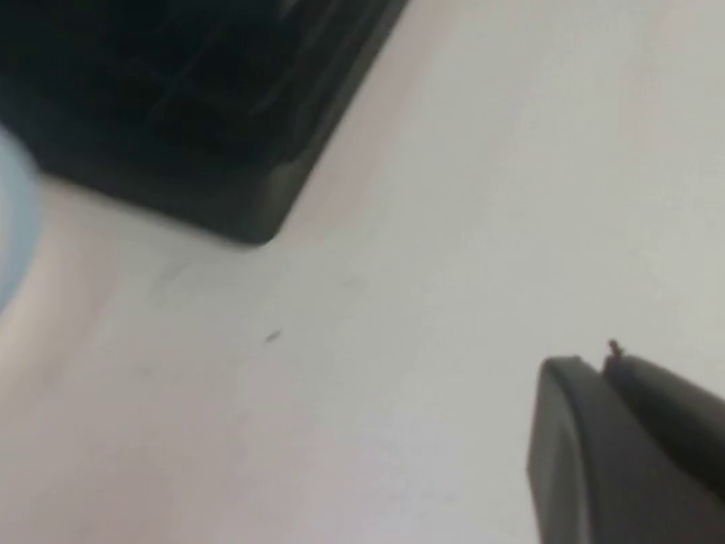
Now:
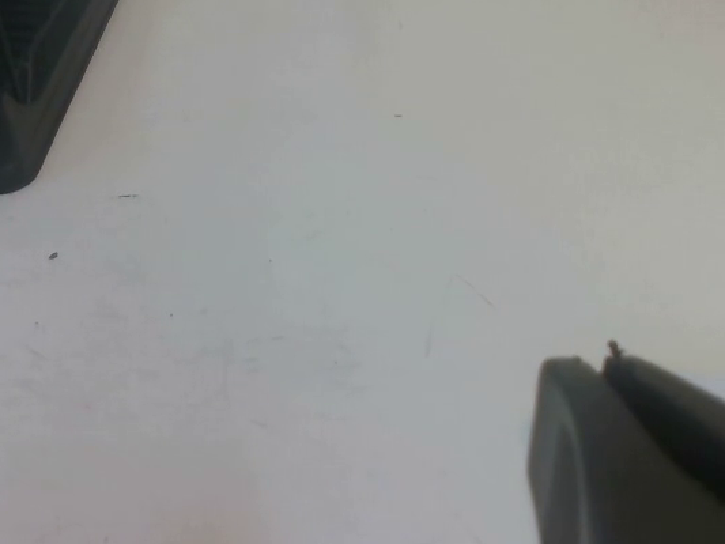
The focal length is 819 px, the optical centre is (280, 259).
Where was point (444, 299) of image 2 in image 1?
hidden
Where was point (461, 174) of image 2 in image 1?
hidden
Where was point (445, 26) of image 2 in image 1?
[656, 184]
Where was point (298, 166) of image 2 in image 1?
[481, 326]
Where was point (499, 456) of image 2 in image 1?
out of view
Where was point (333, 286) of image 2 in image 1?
[496, 481]
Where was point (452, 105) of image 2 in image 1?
[647, 288]
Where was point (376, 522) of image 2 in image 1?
out of view
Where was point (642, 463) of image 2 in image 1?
on the gripper
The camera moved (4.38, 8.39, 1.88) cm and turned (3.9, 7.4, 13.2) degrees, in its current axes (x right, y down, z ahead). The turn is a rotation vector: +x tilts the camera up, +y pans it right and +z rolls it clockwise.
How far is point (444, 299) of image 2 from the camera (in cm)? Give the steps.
Same point in image 1: hidden, so can't triangulate
Depth ≈ 30.9 cm
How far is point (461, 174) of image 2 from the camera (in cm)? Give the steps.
Same point in image 1: hidden, so can't triangulate
Depth ≈ 36.7 cm
